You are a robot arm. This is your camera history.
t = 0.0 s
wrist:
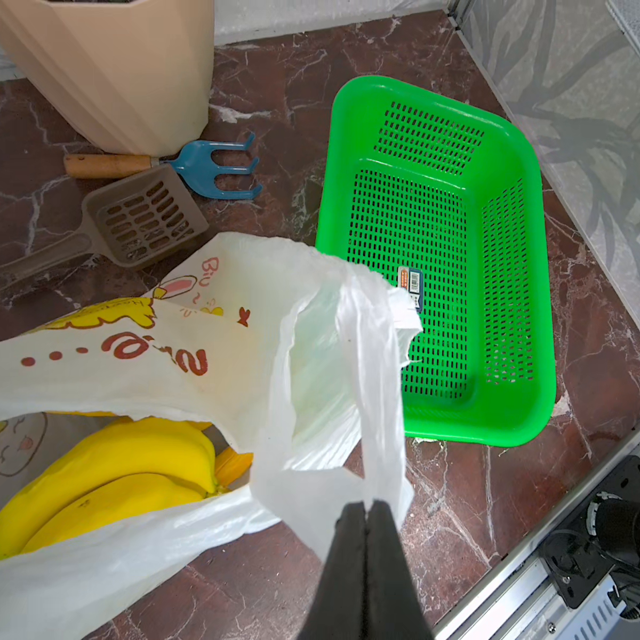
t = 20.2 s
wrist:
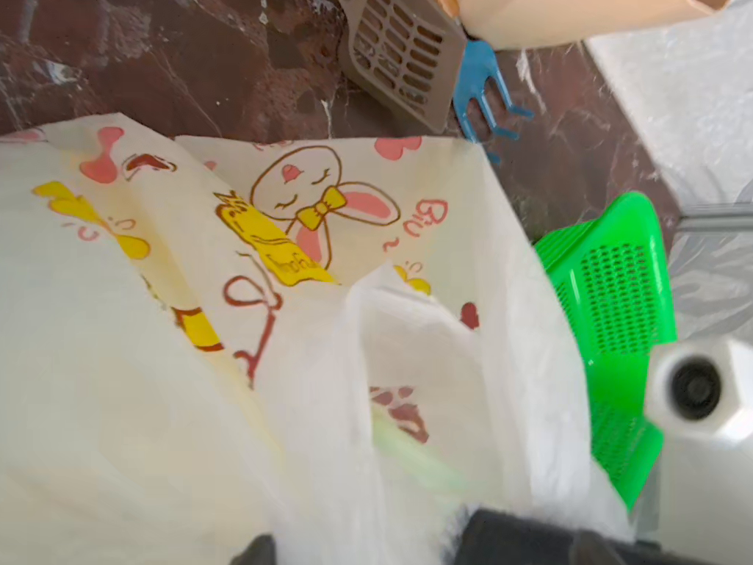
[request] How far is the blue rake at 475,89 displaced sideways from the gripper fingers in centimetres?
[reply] 4.7 centimeters to the right.
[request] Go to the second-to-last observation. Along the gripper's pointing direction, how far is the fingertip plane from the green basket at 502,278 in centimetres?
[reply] Around 36.3 centimeters.
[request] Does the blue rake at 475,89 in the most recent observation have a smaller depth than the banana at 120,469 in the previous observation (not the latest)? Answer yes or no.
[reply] No.
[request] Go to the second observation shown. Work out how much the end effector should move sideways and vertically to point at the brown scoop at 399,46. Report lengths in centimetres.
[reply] 1.8 centimeters to the left, 6.5 centimeters up.
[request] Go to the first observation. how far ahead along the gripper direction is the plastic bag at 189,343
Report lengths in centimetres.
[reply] Around 14.6 centimeters.
